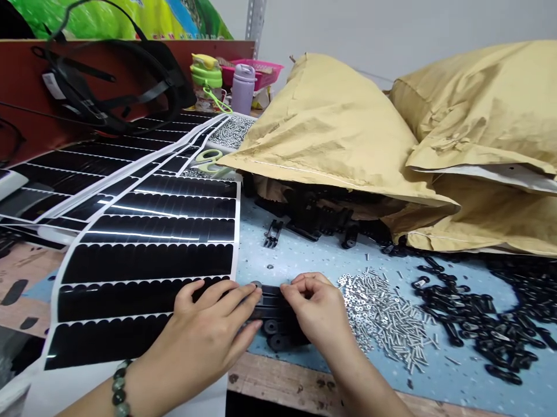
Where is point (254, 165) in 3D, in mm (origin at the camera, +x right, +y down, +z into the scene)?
(-37, -88, 283)

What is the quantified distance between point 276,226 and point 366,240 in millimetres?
207

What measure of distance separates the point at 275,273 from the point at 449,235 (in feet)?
1.361

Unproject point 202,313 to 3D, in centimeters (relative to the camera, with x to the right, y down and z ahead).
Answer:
(-8.0, 14.7, 19.1)

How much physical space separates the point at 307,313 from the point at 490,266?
55.2 centimetres

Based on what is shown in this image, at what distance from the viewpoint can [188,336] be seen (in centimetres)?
17.4

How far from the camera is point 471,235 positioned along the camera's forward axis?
1.363 feet

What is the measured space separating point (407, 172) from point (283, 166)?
22.8cm

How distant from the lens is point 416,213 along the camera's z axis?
354mm

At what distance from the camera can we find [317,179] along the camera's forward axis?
0.265 m

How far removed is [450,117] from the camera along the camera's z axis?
33.3 centimetres

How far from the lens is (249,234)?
13.66 inches

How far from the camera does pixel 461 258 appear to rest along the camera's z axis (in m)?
0.437

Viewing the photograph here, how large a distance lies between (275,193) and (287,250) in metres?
0.168

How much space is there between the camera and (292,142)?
0.295 m

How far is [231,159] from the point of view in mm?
284

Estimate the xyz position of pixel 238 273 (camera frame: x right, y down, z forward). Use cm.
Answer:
(-6.4, 13.8, 29.2)

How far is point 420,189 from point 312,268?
10.13 inches
